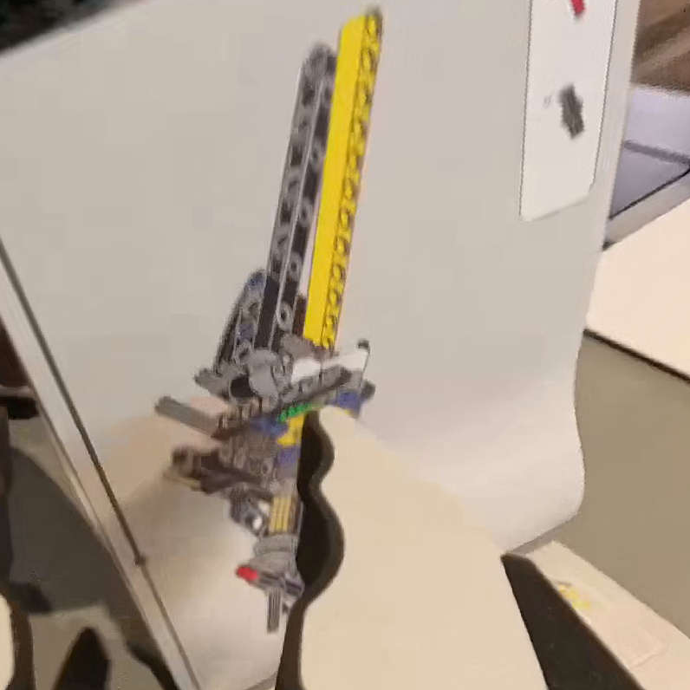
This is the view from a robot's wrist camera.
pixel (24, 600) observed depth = 9 in.
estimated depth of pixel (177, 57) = 5 in.
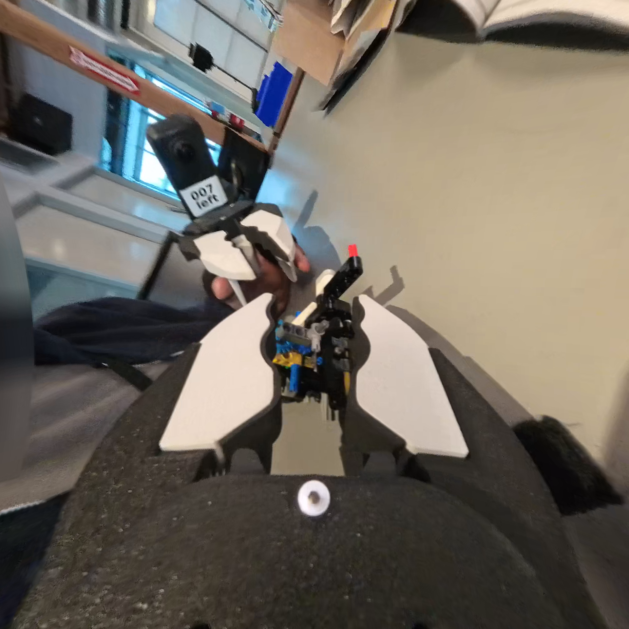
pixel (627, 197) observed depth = 3 in.
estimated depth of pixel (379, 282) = 7 in.
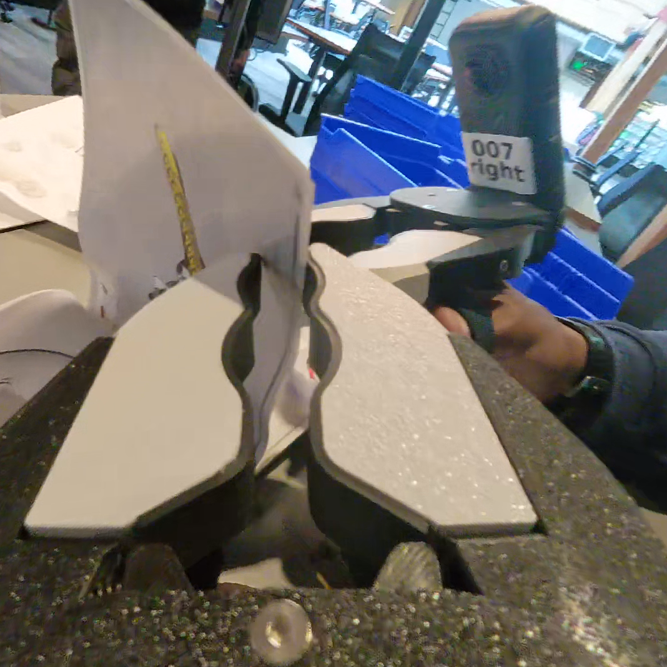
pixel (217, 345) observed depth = 4 in.
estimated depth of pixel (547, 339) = 11 in.
